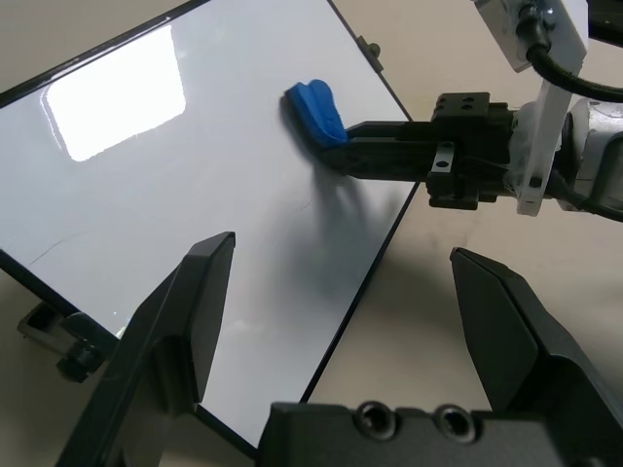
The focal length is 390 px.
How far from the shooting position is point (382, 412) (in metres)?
0.059

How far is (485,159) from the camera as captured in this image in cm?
17.3

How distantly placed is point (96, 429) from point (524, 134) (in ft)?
0.566

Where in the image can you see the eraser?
(317, 110)

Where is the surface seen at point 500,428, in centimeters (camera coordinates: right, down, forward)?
(2.9, 2.9, 5.8)

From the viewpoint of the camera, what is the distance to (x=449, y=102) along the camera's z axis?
0.586 feet

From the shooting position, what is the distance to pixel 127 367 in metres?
0.069

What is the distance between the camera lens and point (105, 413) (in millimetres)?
61

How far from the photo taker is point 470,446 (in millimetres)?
55

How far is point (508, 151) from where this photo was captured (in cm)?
16.6

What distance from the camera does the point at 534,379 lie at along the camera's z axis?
0.081 metres

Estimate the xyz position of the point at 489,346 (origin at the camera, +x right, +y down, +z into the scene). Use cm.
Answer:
(4.5, 2.9, 9.8)

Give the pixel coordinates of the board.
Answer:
(175, 185)
